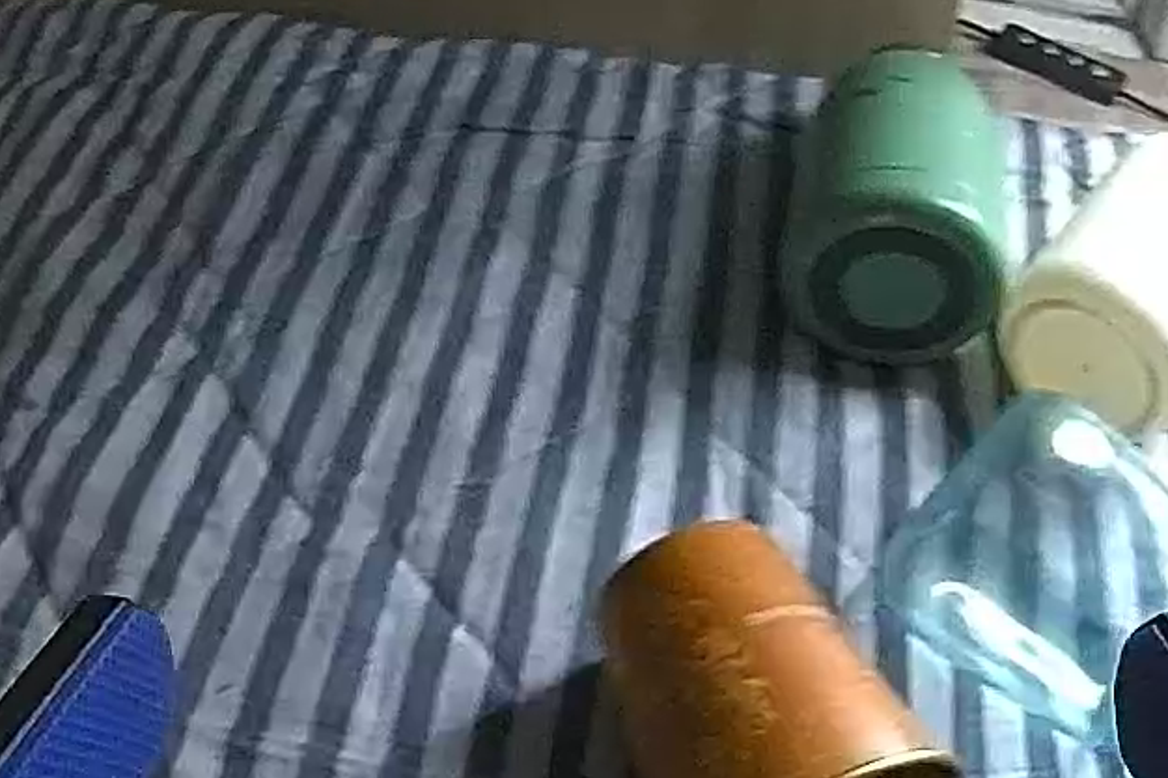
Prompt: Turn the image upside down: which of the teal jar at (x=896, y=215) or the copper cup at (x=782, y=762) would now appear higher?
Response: the copper cup

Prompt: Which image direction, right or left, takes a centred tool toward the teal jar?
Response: right

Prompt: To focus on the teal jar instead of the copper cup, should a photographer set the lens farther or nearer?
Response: farther

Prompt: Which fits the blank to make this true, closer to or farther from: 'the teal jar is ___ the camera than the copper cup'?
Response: farther from

